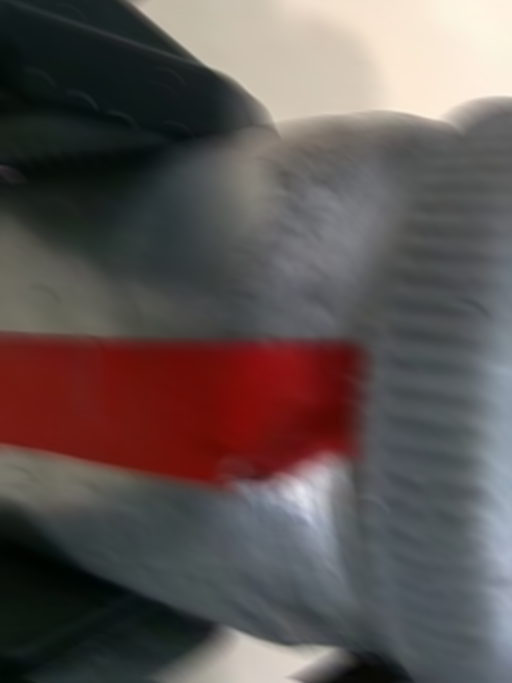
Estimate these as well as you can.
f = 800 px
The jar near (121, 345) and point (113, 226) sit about 1.0 cm from each other.
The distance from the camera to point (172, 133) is 6.8 cm.
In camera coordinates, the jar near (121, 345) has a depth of 6.1 cm.
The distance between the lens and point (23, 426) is 6.7 cm.
